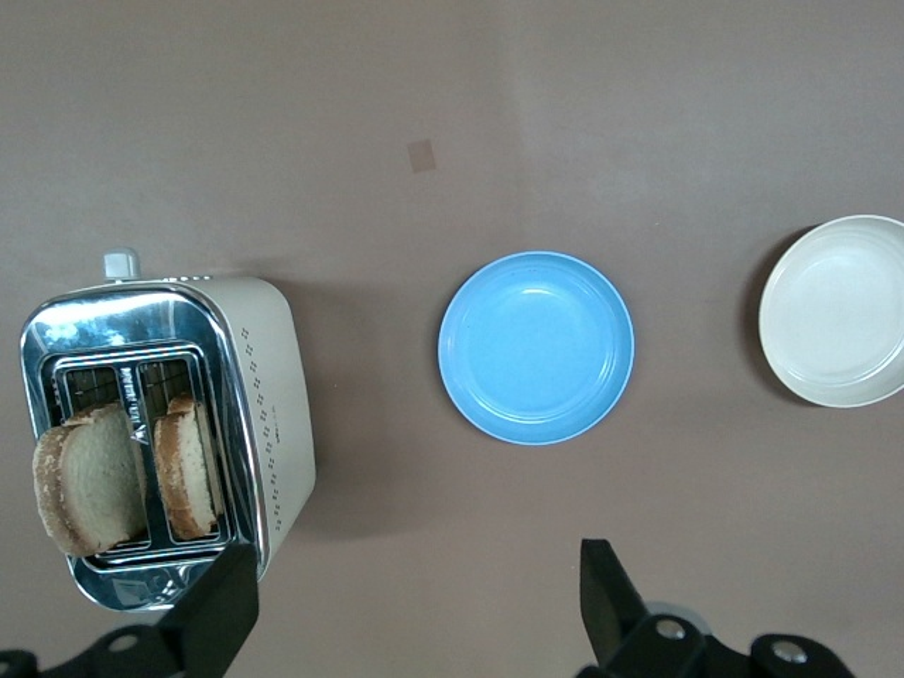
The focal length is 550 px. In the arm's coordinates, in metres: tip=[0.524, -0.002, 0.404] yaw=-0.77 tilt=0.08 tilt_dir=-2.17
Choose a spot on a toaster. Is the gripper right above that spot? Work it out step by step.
Toaster: pixel (276, 410)
Where the gripper would land: (441, 342)
Gap right in the picture ≈ -0.138 m
Gap up in the picture ≈ -0.038 m
Picture right, in the arm's axes = (cos(yaw), sin(yaw)) = (cos(-0.77), sin(-0.77)) = (0.718, -0.696)
Picture up, in the arm's axes = (-sin(yaw), cos(yaw)) = (0.696, 0.718)
Move = gap right * picture right + gap up * picture up = -0.138 * (0.718, -0.696) + (-0.038) * (0.696, 0.718) = (-0.126, 0.069) m
New position = tip + move = (0.524, -0.002) + (-0.126, 0.069) = (0.398, 0.067) m
Distance to move = sqrt((-0.126)^2 + 0.069^2) = 0.144 m
Lined up (within 0.02 m)? 0.144 >= 0.02, so no
